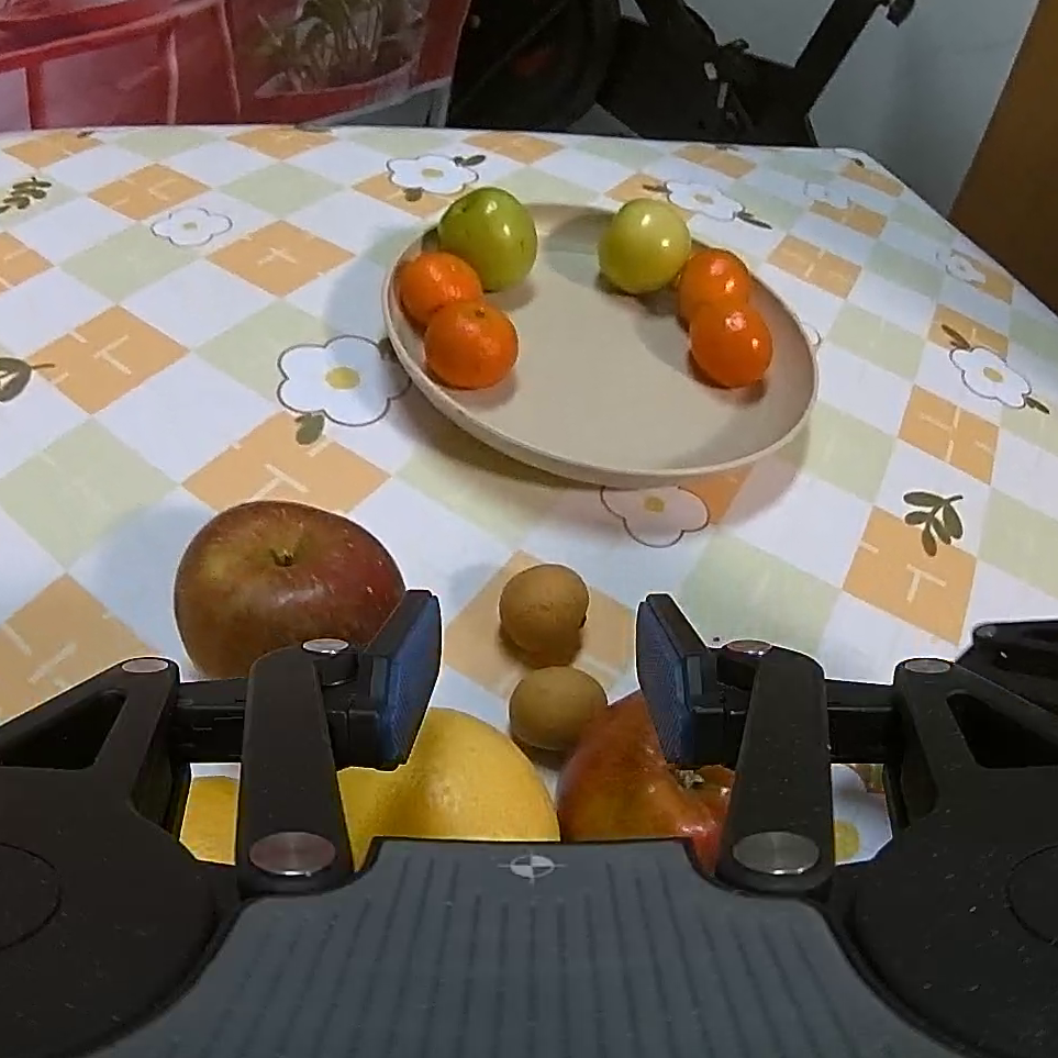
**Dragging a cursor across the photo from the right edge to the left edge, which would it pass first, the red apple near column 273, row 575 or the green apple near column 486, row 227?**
the green apple

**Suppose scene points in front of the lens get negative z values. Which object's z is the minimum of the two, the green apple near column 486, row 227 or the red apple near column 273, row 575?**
the green apple

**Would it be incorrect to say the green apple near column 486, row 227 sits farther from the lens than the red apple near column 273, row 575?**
no

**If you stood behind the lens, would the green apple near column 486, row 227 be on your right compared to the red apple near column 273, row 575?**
yes

